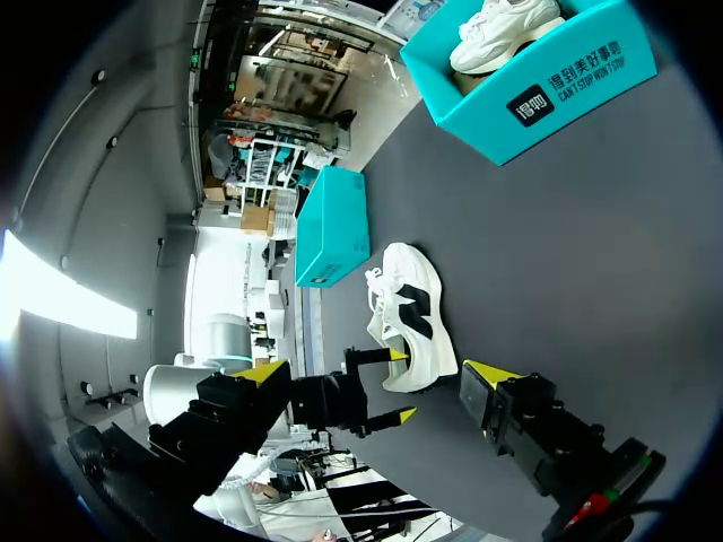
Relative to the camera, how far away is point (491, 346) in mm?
315

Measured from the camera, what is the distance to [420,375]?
1.131ft

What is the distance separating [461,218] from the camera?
0.383m

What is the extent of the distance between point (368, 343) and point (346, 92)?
4842 mm

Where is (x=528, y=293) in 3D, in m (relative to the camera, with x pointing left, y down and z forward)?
(-0.202, 0.020, 0.272)

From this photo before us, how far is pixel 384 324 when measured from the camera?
0.396 m

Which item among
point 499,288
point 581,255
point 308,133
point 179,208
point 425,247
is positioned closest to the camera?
point 581,255

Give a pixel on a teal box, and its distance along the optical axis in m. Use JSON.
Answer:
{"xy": [333, 226], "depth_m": 0.620}

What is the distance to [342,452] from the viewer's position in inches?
66.96

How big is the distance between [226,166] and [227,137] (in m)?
0.499

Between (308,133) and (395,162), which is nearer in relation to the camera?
(395,162)

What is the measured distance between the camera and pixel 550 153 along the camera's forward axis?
0.752 ft

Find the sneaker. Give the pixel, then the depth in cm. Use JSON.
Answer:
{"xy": [412, 317], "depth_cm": 37.8}

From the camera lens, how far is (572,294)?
0.215 m

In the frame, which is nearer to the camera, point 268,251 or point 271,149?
point 271,149

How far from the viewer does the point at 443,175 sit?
16.60 inches

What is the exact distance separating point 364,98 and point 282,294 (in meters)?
2.983

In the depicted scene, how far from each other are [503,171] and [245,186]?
4.498m

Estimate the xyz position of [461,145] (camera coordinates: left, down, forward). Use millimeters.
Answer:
(-159, -252, 378)
